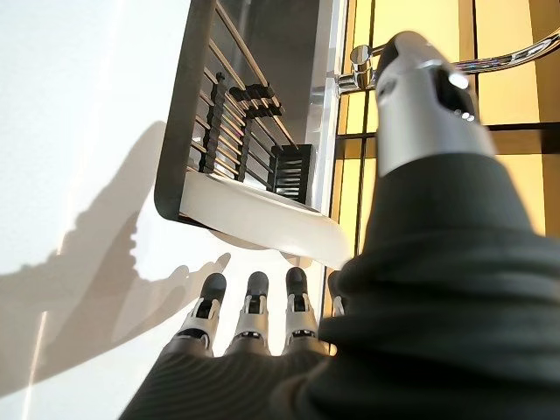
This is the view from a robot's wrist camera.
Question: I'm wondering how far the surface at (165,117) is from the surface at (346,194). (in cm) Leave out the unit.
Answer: 49.7

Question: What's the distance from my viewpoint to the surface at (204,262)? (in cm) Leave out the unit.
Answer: 21.2

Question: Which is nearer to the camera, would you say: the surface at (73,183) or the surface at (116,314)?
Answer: surface at (73,183)

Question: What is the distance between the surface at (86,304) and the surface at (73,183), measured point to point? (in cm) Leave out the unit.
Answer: 5.6

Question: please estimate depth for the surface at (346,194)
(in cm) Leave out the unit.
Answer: 60.8

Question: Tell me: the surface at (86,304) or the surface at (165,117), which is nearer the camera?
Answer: surface at (86,304)

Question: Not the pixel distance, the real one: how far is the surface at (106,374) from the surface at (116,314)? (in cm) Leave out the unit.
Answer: 3.0

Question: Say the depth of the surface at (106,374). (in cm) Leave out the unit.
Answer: 13.8

